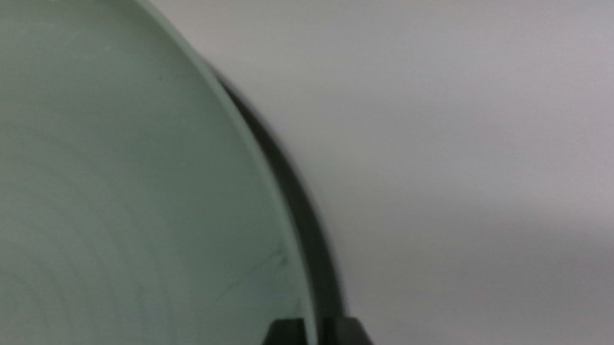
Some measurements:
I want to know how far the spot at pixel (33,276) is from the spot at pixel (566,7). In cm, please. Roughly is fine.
15

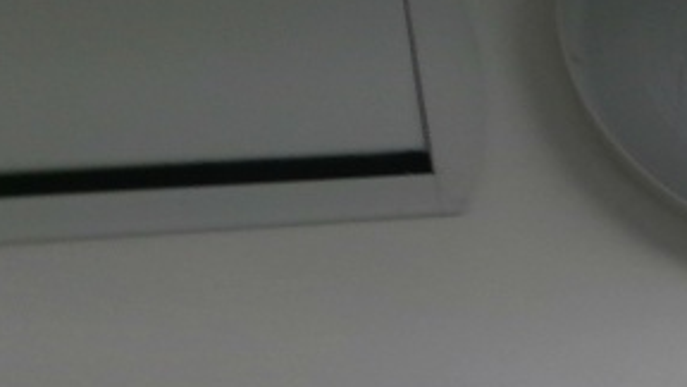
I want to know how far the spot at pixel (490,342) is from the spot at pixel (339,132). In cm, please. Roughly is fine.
10

